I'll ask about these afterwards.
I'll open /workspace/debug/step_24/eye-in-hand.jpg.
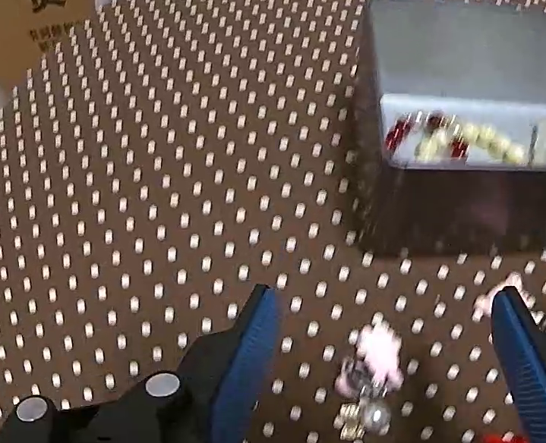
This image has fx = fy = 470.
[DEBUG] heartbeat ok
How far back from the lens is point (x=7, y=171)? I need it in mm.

234

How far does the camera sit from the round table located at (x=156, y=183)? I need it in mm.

221

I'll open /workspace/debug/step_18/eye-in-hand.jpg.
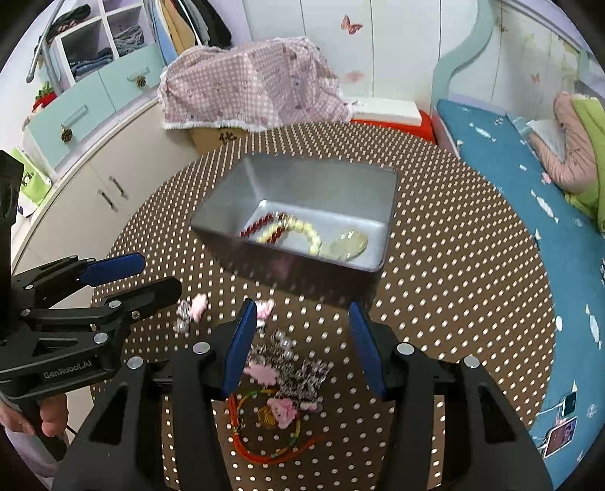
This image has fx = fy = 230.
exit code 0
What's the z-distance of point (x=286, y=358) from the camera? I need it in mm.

158

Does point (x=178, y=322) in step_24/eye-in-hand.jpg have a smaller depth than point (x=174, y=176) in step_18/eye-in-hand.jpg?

yes

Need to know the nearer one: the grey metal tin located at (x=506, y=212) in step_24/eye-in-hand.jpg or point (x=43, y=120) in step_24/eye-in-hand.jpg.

grey metal tin located at (x=506, y=212) in step_24/eye-in-hand.jpg

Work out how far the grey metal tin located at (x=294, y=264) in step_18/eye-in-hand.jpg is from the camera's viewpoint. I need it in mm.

145

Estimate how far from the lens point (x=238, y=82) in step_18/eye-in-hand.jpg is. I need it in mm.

695

